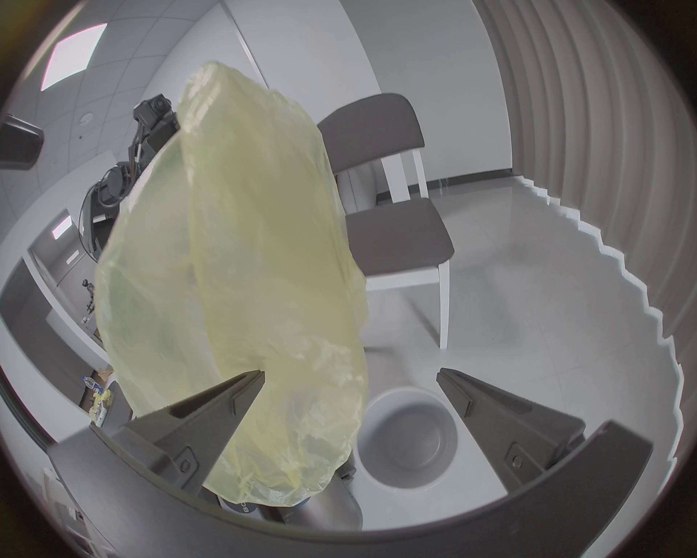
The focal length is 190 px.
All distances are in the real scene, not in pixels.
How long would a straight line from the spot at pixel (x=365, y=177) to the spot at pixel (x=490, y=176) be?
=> 1.333 m or so.
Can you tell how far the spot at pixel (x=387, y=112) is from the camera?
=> Estimated at 0.459 m.
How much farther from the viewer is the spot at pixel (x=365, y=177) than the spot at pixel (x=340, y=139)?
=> About 0.659 m further away.
